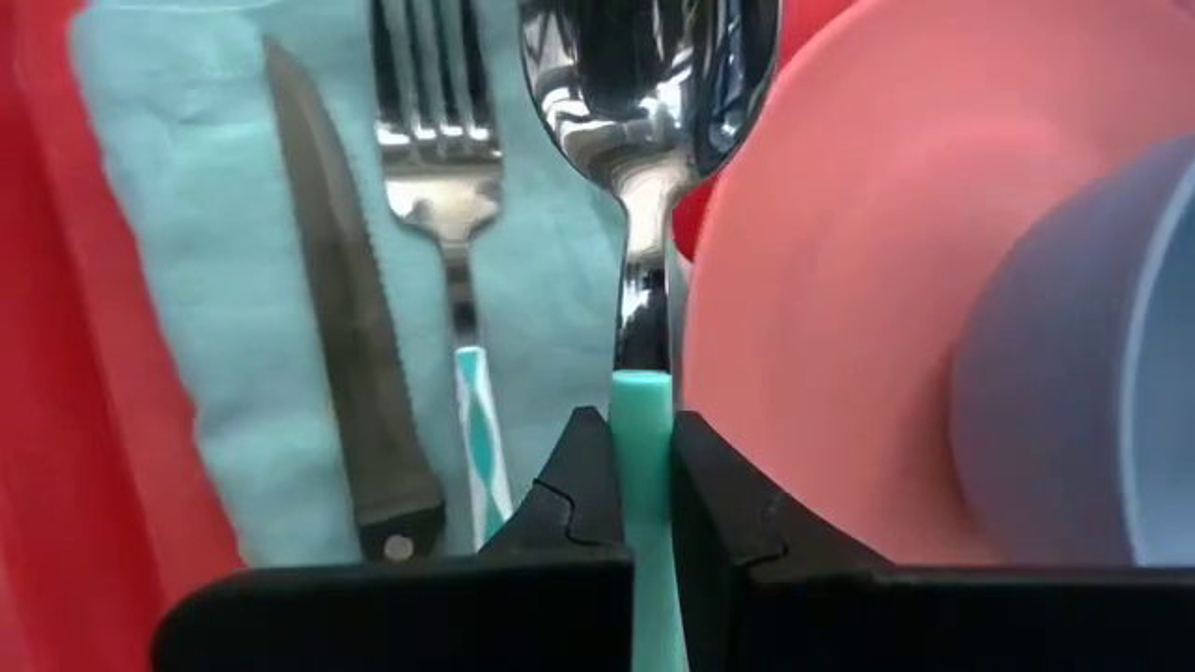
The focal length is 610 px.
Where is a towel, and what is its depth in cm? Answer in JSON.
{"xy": [168, 55], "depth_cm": 12.9}
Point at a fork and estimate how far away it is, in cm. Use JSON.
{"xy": [437, 129], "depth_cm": 14.8}
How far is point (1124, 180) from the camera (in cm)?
12.5
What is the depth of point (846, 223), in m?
0.171
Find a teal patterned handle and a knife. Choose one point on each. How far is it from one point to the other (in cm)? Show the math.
Teal patterned handle: at (492, 504), depth ≈ 14.9 cm
Knife: at (396, 491), depth ≈ 14.4 cm
Gap across the image ≈ 2.2 cm
Depth gap = 14.9 − 14.4 = 0.5 cm
Distance = √(gap across the image² + depth gap²) = √(2.2² + 0.5²) = 2.3 cm
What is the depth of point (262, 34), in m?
0.135
